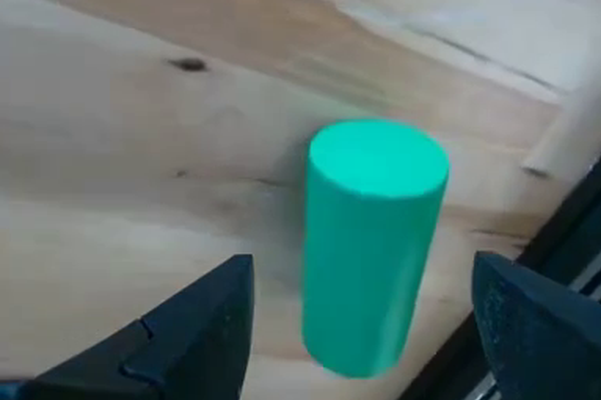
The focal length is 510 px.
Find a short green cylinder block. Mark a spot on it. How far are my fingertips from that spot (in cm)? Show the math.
Where the fingertips would meet: pixel (368, 273), depth ≈ 10.9 cm
Short green cylinder block: pixel (369, 243), depth ≈ 10.9 cm
Forward = object depth - fingertip depth = 10.9 - 10.9 = 0.0 cm
Right of the fingertips ≈ 0.0 cm
Down from the fingertips ≈ -0.6 cm
Straight-line distance = √(forward² + right² + down²) = √(0.0² + 0.0² + (-0.6)²) = 0.6 cm
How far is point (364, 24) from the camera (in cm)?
11.5
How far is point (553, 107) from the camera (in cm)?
14.8
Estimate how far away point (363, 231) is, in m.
0.107
